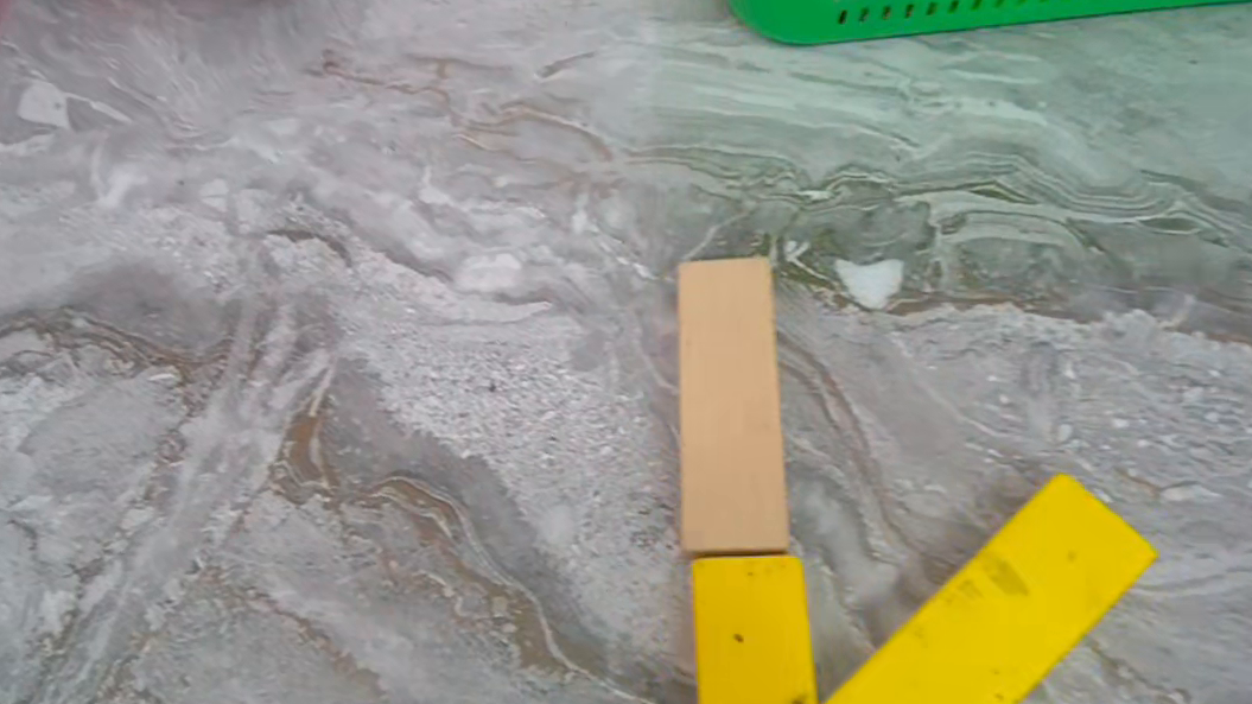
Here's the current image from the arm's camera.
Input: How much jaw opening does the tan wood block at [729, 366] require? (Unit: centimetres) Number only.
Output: 2.8
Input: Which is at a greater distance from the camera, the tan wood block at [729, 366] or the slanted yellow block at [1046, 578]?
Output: tan wood block
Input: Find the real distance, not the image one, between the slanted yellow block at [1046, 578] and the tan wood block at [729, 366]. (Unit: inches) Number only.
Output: 3.9
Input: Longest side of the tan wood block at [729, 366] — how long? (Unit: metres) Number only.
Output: 0.089
